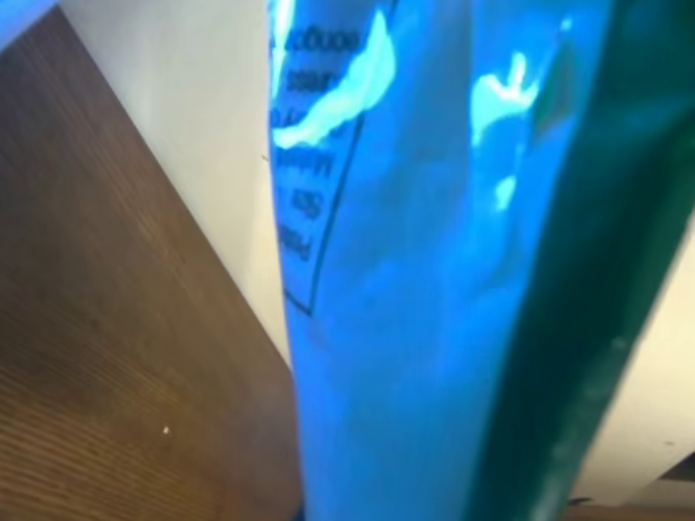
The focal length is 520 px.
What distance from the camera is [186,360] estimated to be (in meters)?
0.289

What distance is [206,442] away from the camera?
0.313m

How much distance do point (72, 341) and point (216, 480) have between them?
0.162 m

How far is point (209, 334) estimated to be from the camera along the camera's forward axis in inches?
12.42

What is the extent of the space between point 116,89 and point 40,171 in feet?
0.173

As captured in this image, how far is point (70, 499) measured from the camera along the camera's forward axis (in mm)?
206

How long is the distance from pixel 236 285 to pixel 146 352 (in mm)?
95

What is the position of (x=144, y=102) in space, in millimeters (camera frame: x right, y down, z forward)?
(-85, -67, 225)

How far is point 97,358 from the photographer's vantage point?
0.722 ft

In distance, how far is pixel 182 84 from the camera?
0.214m

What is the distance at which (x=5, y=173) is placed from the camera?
177mm

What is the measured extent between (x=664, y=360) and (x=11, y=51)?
1.261 ft

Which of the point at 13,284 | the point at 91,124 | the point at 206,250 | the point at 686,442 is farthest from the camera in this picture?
the point at 686,442

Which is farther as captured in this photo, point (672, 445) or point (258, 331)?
point (672, 445)

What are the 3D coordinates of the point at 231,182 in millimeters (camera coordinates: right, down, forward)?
(-56, -38, 258)

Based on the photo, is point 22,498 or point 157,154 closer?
point 22,498

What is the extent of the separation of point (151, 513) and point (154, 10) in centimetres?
22.7

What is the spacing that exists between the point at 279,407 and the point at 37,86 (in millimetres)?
315

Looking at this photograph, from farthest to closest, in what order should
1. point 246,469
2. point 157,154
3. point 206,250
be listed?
point 246,469 > point 206,250 > point 157,154

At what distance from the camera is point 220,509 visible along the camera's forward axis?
33.4 cm

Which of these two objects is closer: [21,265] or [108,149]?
[21,265]

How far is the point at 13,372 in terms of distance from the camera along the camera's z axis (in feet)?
0.590

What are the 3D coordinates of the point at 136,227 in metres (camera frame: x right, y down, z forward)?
(-0.097, -0.015, 0.245)
